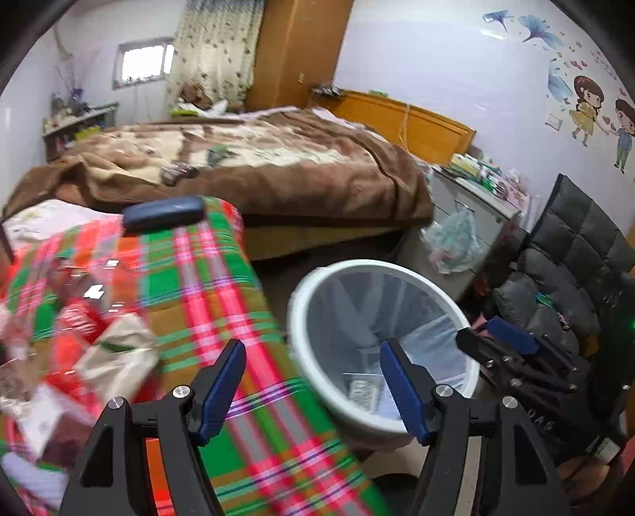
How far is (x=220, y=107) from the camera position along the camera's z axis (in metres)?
1.80

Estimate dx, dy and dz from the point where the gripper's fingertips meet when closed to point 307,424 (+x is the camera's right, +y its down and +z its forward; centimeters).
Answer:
(-0.6, 8.3, 4.1)

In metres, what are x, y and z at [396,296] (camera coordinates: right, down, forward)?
(0.127, 0.027, 0.365)

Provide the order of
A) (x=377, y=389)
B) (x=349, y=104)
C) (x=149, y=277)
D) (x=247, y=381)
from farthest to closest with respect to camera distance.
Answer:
(x=349, y=104), (x=377, y=389), (x=149, y=277), (x=247, y=381)

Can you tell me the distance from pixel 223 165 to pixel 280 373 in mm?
729

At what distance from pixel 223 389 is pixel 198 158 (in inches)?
34.77

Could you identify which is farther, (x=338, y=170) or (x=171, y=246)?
(x=338, y=170)

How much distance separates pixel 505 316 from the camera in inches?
18.31

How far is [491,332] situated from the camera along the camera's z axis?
0.18 meters

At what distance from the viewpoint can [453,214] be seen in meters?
0.83

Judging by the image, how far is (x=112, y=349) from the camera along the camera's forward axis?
0.434ft

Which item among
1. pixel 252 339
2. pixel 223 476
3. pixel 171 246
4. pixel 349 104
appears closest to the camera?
pixel 223 476

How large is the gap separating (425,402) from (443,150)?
4.658ft

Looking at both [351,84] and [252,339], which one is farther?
[351,84]

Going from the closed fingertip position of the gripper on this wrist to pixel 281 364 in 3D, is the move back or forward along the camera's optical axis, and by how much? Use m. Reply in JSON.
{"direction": "forward", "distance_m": 0.078}

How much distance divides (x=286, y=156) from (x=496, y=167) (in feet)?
3.50

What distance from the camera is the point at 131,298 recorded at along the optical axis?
0.715ft

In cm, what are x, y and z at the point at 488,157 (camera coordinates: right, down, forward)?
(94.2, -65.6, 94.9)

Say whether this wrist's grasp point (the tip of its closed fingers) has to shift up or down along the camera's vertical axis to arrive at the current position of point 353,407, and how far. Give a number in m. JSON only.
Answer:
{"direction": "down", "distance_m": 0.076}

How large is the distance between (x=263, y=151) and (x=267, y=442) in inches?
39.59

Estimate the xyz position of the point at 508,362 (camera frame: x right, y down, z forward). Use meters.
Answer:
(0.121, 0.052, 0.110)

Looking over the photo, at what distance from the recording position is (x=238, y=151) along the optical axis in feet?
2.81

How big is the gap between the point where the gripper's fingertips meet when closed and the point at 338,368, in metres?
0.24

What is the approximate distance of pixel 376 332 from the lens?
41.5 centimetres

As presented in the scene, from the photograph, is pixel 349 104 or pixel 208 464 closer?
pixel 208 464

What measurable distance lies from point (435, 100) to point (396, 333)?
1512 mm

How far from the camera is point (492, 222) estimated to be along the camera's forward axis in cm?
72.4
